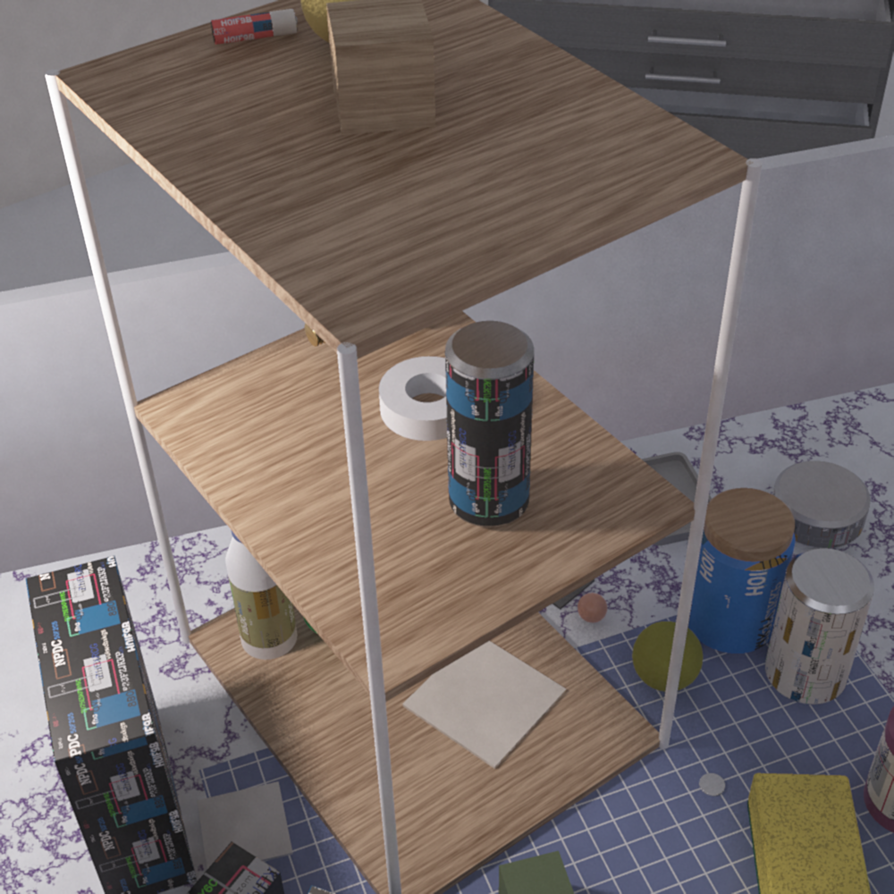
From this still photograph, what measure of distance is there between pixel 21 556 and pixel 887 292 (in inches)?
38.00

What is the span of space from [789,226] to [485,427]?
692 millimetres

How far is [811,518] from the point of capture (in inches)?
47.41

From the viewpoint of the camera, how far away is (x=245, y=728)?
1.10 m

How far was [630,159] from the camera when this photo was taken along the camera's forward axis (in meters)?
0.72

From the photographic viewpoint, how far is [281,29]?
82.0cm

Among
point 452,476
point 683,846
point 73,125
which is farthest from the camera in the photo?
point 73,125

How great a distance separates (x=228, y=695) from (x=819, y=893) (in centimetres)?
48.3

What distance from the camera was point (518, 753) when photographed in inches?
41.86

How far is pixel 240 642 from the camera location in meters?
1.15

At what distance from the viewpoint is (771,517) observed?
1076 millimetres

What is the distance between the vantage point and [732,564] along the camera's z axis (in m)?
1.06

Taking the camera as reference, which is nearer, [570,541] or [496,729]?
[570,541]

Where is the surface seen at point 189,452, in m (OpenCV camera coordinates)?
(-0.177, 0.004, 0.940)

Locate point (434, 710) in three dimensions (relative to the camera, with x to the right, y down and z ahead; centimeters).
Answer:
(-1.0, 21.0, 109.0)

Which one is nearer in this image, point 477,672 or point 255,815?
point 255,815

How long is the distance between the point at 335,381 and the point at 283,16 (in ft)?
0.90

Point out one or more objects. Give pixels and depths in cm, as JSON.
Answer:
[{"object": "coin", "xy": [712, 784], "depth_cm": 104.8}, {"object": "bottle", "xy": [259, 606], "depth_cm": 108.7}]
